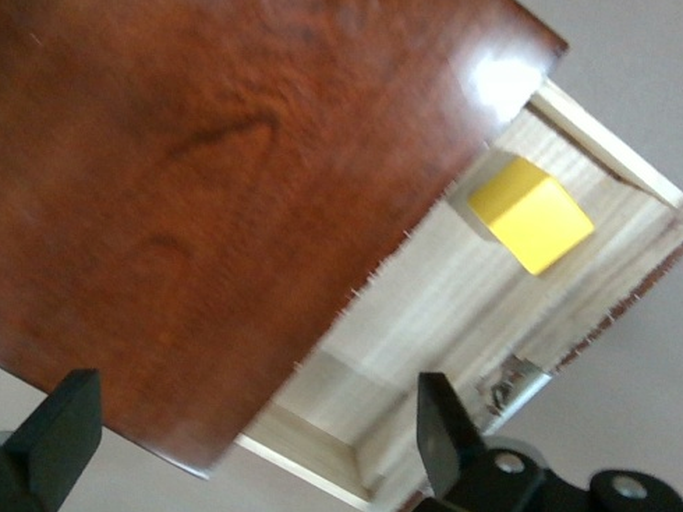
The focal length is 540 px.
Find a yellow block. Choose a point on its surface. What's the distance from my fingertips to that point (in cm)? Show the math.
Where the fingertips would meet: pixel (259, 400), depth ≈ 16.4 cm
Yellow block: pixel (522, 204), depth ≈ 33.2 cm
Ahead = object depth - fingertip depth = 33.2 - 16.4 = 16.8 cm
Right of the fingertips ≈ 15.2 cm
Down from the fingertips ≈ -5.7 cm
Distance = √(ahead² + right² + down²) = √(16.8² + 15.2² + (-5.7)²) = 23.4 cm
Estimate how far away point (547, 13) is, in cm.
45.6
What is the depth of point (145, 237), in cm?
30.2
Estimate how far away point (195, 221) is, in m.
0.30
